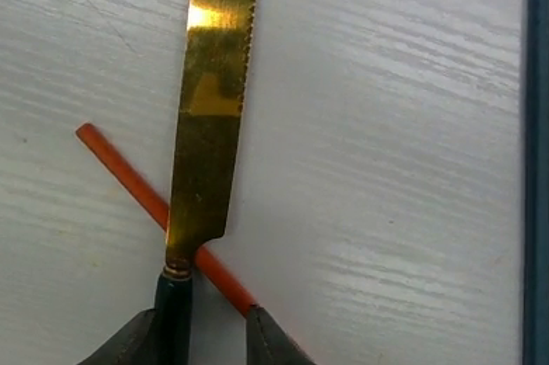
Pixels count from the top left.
TCP approach distance the red stick located at 104,152	1.4 inches.
the red stick located at 104,152 left/right of gripper	Left.
